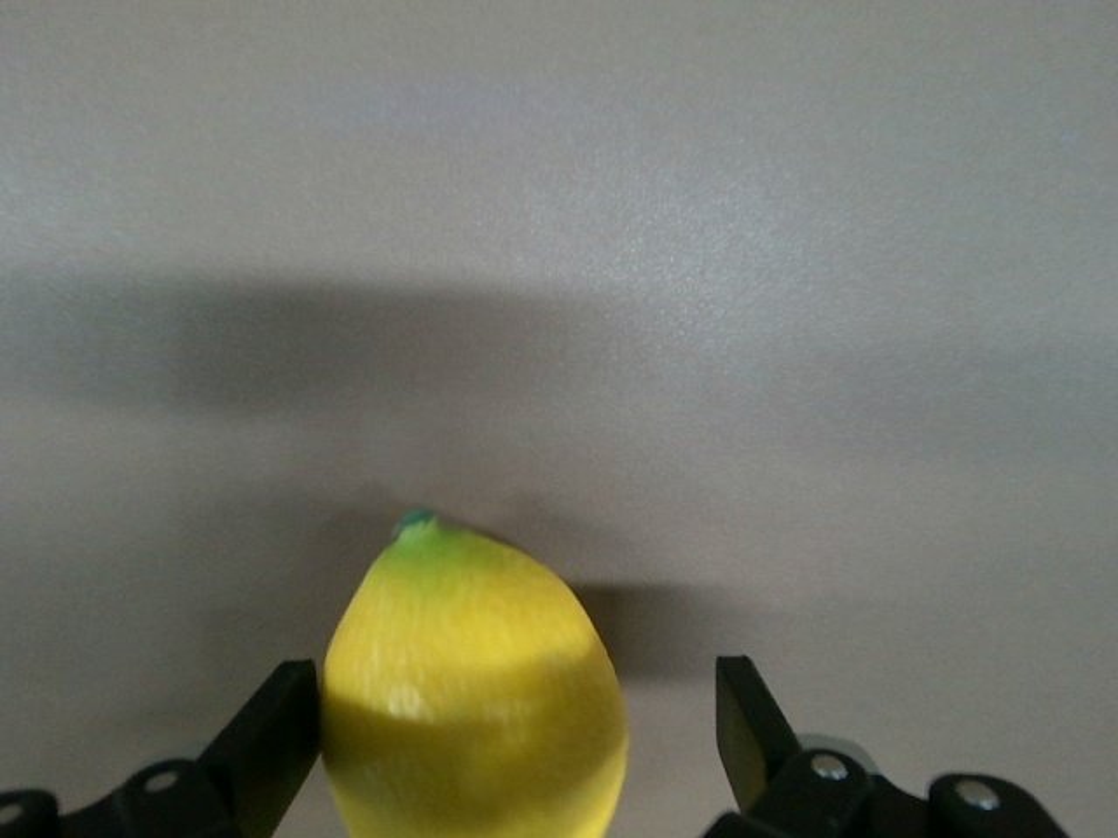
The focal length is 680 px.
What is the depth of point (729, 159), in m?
0.15
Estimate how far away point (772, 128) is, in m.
0.15
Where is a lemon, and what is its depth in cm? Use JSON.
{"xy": [476, 707], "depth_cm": 12.6}
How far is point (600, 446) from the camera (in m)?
0.16
